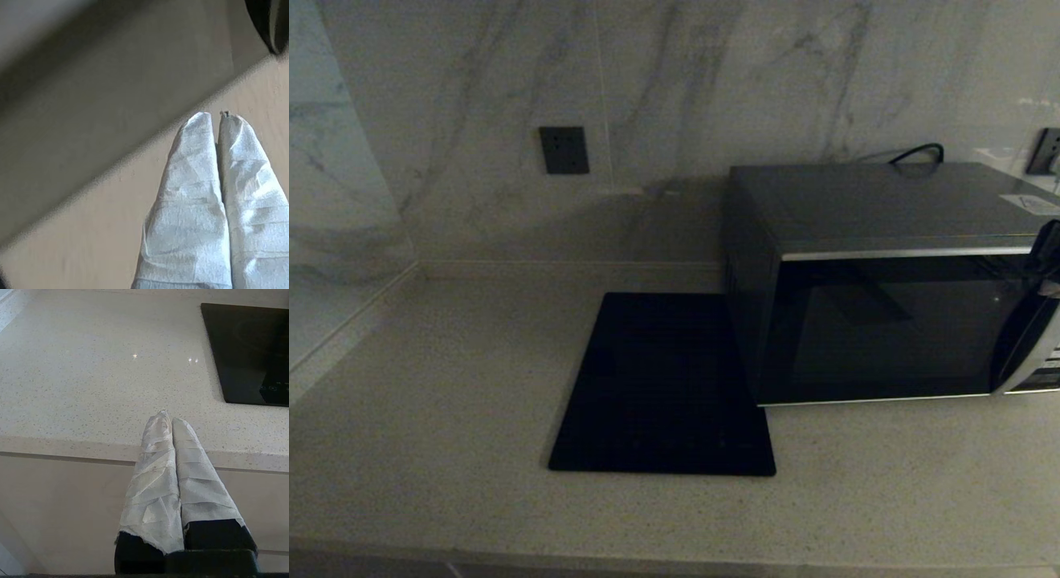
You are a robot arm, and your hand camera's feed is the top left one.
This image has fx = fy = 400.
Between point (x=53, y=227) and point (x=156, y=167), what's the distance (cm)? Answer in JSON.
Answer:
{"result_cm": 11.4}
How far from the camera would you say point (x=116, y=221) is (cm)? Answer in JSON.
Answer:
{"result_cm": 36.5}
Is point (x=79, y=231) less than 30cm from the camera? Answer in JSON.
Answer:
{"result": false}
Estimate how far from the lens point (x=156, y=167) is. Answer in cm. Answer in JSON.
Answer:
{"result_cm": 35.9}
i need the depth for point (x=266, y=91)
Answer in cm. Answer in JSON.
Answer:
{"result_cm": 34.0}
